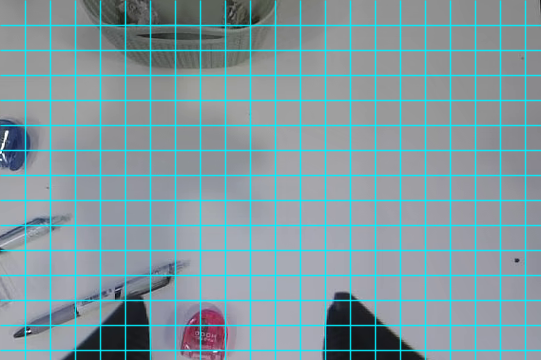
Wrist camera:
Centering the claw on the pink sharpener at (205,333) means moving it 0.020 m to the left and 0.174 m down.
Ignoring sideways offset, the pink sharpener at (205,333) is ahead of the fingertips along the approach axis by 0.203 m.
